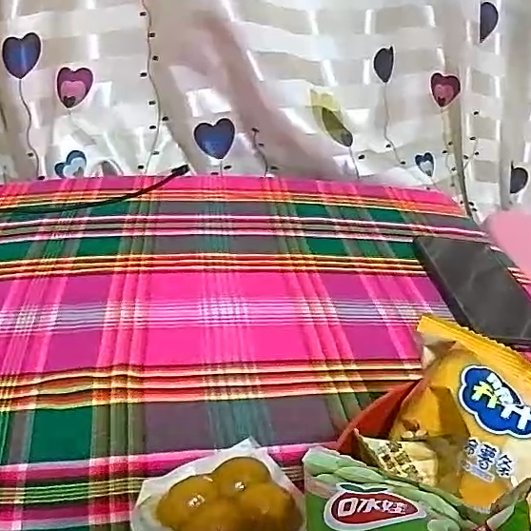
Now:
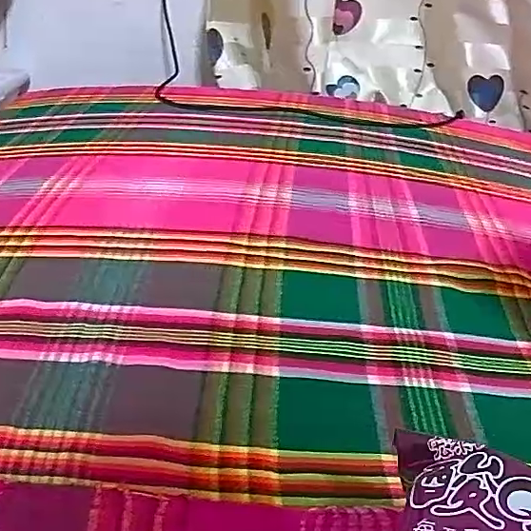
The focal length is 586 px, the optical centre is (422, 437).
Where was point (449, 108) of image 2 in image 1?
[178, 164]
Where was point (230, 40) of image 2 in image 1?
out of view
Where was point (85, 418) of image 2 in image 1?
out of view
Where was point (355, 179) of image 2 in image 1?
[17, 288]
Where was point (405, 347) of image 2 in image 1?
out of view
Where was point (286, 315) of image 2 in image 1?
out of view
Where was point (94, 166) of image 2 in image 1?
out of view
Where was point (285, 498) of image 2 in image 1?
out of view
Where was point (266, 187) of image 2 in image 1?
out of view
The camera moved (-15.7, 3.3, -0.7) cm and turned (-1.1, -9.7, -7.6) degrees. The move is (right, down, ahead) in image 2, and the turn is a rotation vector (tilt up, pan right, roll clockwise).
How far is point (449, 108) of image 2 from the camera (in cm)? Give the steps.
Match in image 1: (178, 164)
Lens distortion: too large to triangulate
Estimated depth ≈ 60.8 cm
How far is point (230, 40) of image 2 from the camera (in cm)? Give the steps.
Match in image 1: out of view, so can't triangulate
Estimated depth ≈ 51.2 cm
